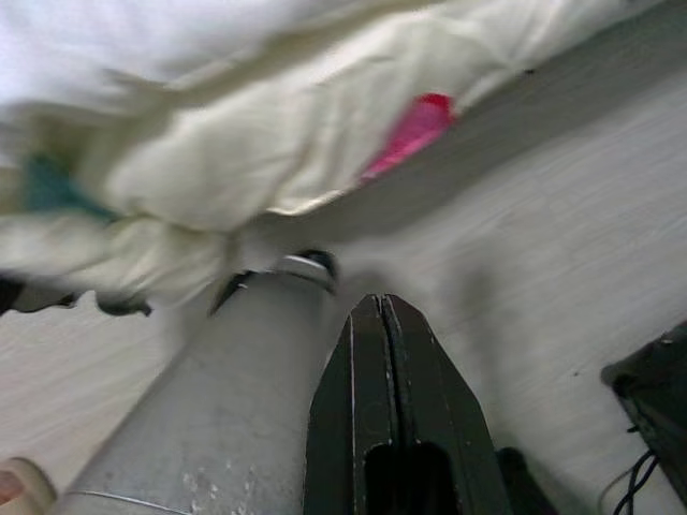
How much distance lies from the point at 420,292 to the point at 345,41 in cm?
49.3

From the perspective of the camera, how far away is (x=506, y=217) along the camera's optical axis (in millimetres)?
660

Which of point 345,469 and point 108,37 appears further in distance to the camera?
point 108,37

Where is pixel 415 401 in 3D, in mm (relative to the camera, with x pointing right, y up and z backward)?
(12, -24, -71)

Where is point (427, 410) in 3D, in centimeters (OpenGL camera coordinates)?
(1.3, -2.5, -7.0)

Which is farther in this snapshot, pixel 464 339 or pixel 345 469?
pixel 464 339

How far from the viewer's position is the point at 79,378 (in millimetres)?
625

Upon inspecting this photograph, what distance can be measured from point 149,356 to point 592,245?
681mm

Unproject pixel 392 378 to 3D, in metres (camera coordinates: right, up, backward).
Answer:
(0.008, -0.022, -0.077)

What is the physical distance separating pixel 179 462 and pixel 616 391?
757mm

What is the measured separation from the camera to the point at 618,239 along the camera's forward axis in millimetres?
671

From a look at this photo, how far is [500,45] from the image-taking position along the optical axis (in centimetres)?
23.7

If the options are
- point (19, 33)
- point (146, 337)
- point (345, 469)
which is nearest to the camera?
point (345, 469)

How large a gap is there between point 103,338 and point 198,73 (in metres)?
0.57

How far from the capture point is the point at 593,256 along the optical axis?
0.67 meters

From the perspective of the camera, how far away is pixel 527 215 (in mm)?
663

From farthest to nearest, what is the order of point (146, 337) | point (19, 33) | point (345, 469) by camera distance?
point (146, 337), point (19, 33), point (345, 469)

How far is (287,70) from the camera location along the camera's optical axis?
0.632 ft

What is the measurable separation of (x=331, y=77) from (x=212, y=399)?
0.485 ft

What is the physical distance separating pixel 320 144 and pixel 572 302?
23.25 inches

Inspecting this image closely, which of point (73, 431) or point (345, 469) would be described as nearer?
point (345, 469)

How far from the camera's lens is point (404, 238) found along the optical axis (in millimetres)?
642

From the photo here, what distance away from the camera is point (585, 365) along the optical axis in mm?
682
